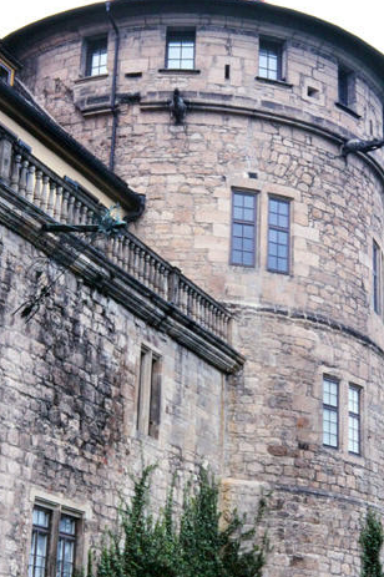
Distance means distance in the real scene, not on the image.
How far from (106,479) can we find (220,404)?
17.7 ft

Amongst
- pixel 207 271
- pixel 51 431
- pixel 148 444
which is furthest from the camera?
pixel 207 271

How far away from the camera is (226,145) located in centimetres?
2529

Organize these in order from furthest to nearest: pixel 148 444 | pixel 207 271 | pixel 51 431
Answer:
pixel 207 271
pixel 148 444
pixel 51 431

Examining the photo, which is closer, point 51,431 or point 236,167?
point 51,431

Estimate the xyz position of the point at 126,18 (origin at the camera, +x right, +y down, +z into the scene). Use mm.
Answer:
(-1409, -5821, 26232)

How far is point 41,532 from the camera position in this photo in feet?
54.4

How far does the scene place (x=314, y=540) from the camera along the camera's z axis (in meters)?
23.1

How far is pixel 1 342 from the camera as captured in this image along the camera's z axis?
1592 cm

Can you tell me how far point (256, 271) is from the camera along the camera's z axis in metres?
24.5

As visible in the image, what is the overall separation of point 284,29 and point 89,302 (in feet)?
34.0

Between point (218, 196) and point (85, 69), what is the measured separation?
4472 mm

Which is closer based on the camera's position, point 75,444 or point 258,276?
point 75,444

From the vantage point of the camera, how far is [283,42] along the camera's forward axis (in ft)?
86.7

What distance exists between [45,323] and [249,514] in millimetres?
7395

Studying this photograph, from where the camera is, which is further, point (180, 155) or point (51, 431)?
point (180, 155)

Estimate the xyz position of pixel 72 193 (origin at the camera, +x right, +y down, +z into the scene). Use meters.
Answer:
(-1.81, -1.44, 18.52)

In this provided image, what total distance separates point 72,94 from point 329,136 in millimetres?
5626

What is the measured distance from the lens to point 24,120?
21.8m

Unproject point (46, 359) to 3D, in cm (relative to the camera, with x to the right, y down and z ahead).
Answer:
(-204, 100, 1699)

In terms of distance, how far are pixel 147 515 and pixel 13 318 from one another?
4774 mm

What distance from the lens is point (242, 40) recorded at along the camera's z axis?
26.0 metres

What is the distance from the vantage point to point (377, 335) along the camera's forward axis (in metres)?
26.7
